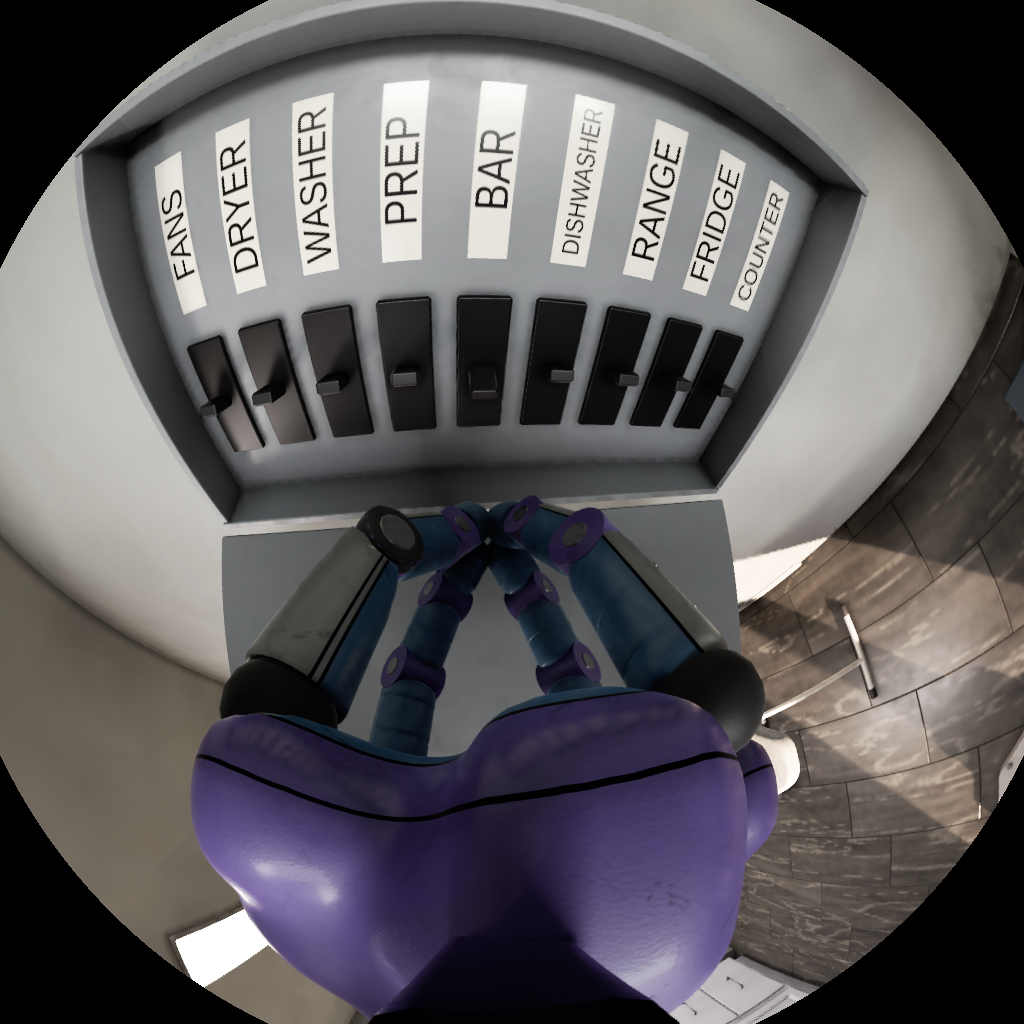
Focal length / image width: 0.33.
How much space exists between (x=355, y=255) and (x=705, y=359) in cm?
27.8

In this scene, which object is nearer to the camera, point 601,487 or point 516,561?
point 516,561

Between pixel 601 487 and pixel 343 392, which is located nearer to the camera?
pixel 343 392

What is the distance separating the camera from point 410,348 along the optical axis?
0.672 ft

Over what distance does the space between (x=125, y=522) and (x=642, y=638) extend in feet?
2.206

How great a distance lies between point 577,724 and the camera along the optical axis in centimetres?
2.7

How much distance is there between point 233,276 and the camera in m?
0.129

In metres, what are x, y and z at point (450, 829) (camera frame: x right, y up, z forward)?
(-0.006, -0.031, 0.023)

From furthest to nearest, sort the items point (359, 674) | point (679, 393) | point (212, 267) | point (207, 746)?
point (679, 393) → point (212, 267) → point (359, 674) → point (207, 746)

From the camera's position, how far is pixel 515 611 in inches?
6.19

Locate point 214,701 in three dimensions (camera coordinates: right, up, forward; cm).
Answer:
(-160.9, -102.5, 114.0)

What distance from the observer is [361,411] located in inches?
9.29

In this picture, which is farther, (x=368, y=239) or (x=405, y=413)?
(x=405, y=413)

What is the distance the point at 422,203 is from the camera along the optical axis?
0.133m

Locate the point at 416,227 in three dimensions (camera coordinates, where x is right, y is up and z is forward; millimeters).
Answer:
(-55, 165, 144)

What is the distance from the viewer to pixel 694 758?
0.074 ft

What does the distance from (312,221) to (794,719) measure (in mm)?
1880

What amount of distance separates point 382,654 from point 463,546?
0.581 ft

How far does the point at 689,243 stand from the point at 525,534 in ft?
0.762

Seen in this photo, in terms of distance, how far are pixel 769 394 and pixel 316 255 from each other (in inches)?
14.51

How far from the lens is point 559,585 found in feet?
0.925

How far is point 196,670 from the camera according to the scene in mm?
1053

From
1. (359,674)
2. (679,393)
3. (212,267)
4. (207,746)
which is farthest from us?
(679,393)
